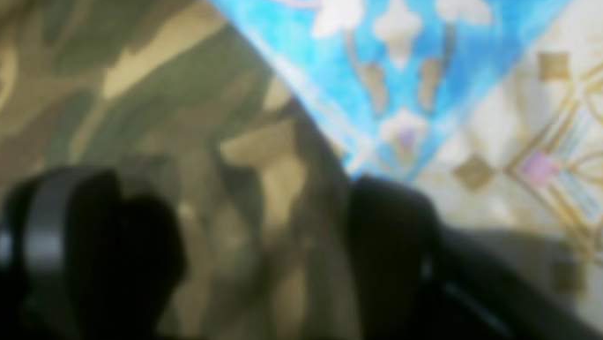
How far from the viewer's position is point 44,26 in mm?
122

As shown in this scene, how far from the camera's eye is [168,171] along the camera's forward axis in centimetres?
11.0

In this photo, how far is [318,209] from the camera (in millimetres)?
110

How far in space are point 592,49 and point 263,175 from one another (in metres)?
0.091

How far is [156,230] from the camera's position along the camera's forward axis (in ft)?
0.357

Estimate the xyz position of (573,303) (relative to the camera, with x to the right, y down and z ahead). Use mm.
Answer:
(66, 33, 129)

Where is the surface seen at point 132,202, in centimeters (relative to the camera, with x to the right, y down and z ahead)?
(-4.0, 0.8, 11.0)

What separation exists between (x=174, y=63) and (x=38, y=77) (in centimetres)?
3.7

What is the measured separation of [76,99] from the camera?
0.118 metres

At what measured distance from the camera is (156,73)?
119 millimetres

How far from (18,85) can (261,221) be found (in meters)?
0.074

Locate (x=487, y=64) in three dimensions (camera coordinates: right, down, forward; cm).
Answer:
(4.7, -2.6, 13.7)

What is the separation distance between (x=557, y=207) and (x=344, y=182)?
0.056m

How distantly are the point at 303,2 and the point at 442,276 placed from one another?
8.9cm

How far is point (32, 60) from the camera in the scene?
0.394 feet

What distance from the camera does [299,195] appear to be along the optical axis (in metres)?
0.110

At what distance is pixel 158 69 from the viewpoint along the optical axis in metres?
0.120
